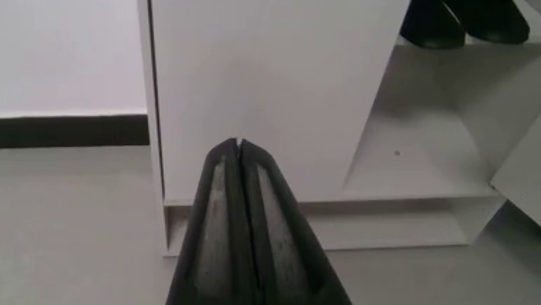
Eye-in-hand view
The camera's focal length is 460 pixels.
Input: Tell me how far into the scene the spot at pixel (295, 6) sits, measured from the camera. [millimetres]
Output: 382 mm
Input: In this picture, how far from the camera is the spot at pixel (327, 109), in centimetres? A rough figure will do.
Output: 47 cm
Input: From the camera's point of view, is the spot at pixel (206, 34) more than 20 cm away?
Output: yes
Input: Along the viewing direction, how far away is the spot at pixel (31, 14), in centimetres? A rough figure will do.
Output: 57 cm
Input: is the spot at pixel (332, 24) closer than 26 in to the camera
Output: yes
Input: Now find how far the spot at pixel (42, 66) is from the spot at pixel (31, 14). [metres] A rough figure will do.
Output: 0.08 m
